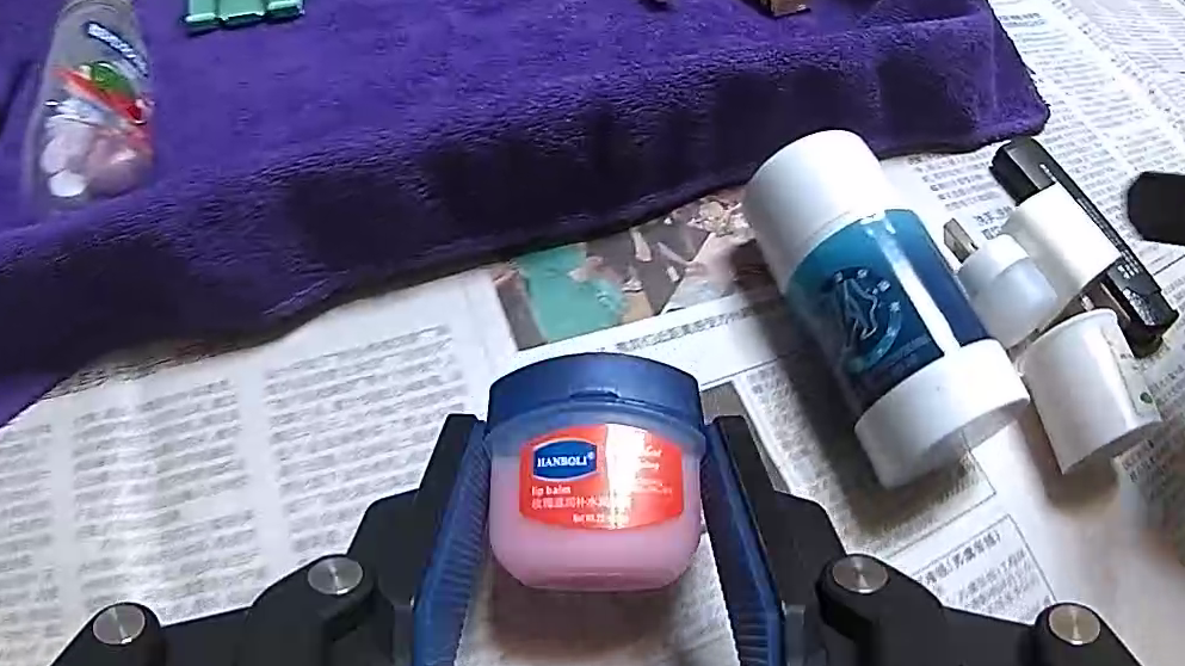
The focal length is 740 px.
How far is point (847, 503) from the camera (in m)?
0.139
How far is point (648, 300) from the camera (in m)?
0.168
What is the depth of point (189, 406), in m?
0.139
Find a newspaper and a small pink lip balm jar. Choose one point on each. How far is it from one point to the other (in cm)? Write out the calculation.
Newspaper: pixel (184, 474), depth ≈ 12.9 cm
Small pink lip balm jar: pixel (594, 442), depth ≈ 10.7 cm
Offset in the image plane ≈ 8.6 cm
Depth offset = 12.9 - 10.7 = 2.2 cm
Straight-line distance = √(offset in the image plane² + depth offset²) = √(8.6² + 2.2²) = 8.9 cm
